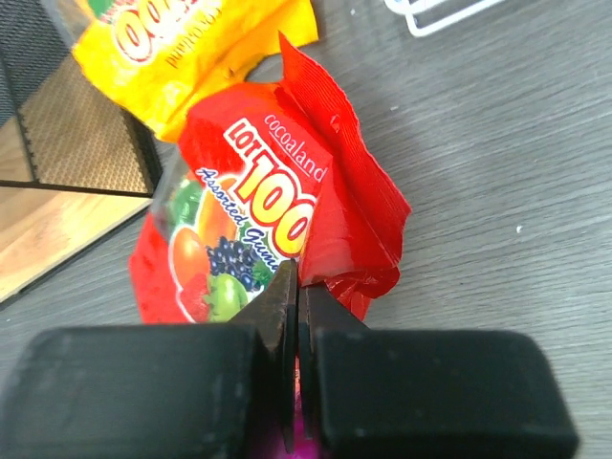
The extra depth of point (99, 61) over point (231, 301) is 0.052 m.
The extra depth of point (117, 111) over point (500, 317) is 0.100 m.
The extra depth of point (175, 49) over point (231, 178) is 0.045 m.
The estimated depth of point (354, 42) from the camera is 0.218 m.
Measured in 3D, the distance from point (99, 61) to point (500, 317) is 0.260 m.
